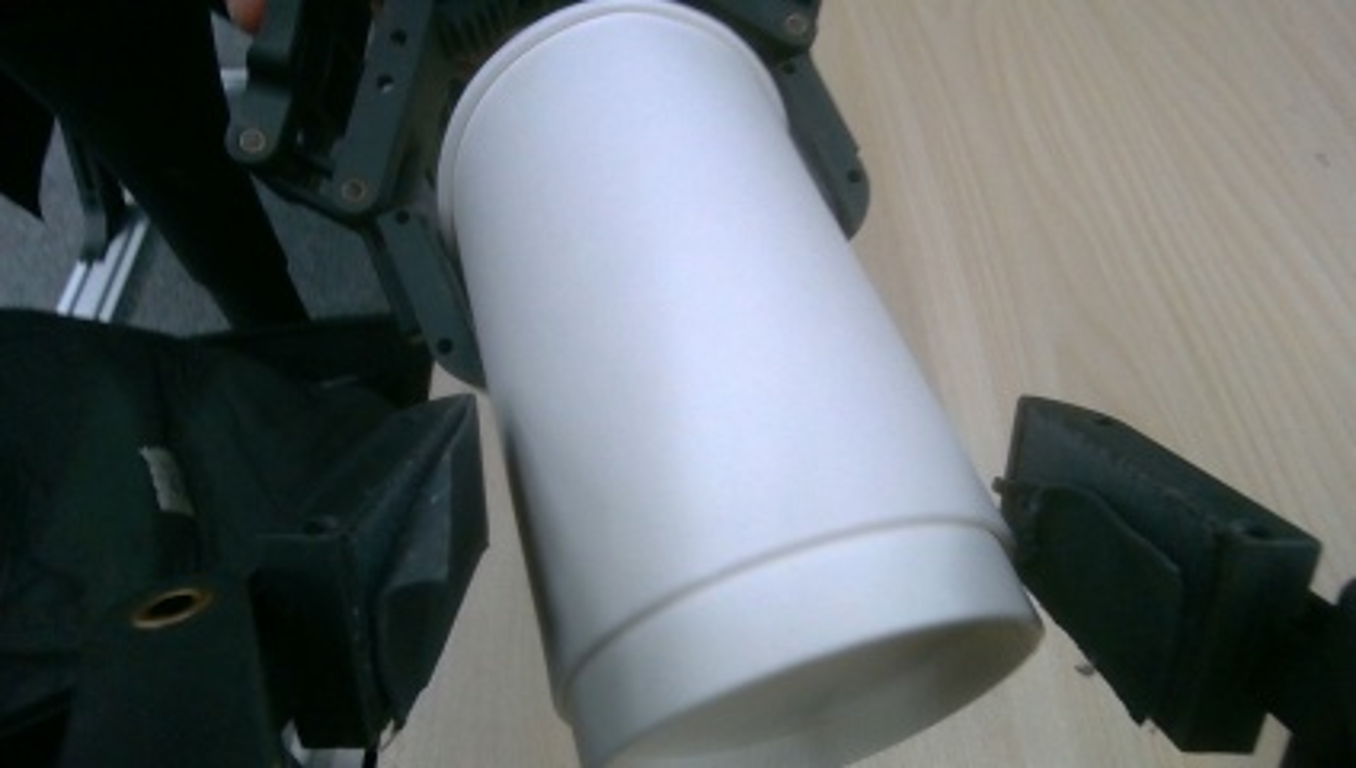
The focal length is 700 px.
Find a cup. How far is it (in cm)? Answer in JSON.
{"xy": [705, 398], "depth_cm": 7.1}
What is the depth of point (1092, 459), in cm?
7.7
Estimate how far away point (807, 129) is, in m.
0.148
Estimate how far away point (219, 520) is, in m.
0.326
